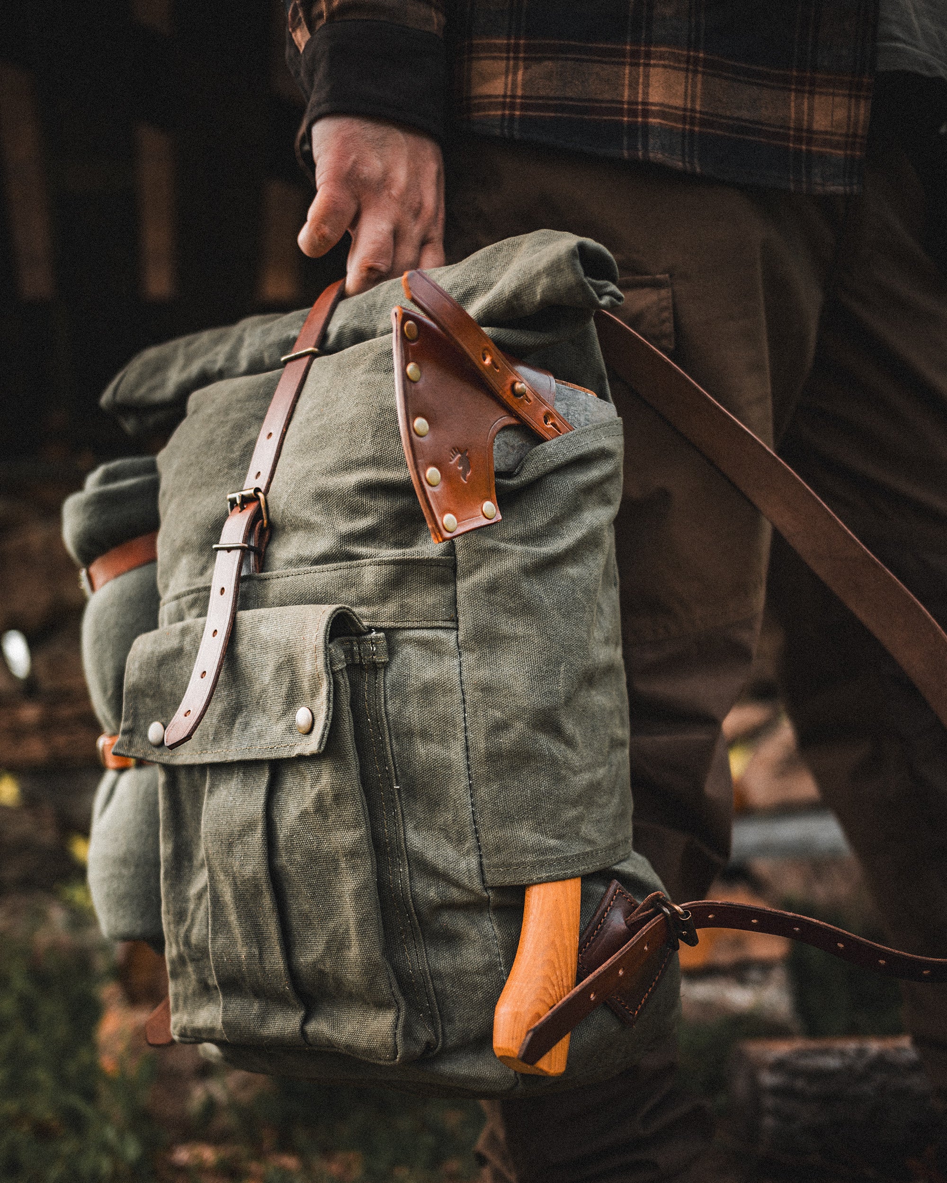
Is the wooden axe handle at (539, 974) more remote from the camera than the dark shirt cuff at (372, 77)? Nope
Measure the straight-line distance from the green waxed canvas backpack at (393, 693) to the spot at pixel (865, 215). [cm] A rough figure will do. Close to 46 cm.
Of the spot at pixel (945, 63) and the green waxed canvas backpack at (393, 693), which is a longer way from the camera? the spot at pixel (945, 63)
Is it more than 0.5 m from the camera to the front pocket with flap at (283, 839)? Yep
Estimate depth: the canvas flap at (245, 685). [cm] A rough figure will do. Estimated at 71 cm.
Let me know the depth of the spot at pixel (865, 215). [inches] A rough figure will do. It's roughly 32 in from the lens.
